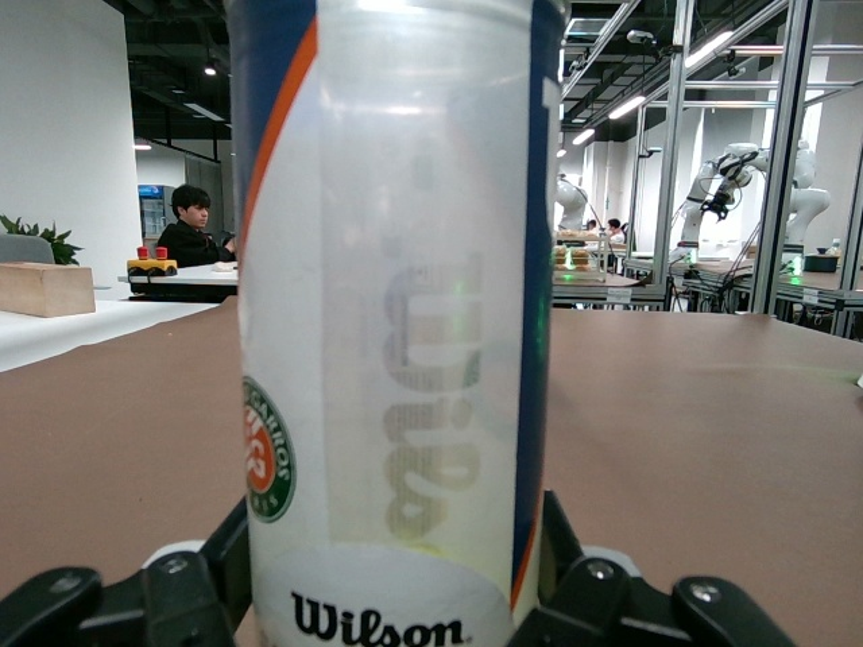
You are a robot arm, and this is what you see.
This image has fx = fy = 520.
Right now, the can at (394, 124) is 12 cm from the gripper tips.
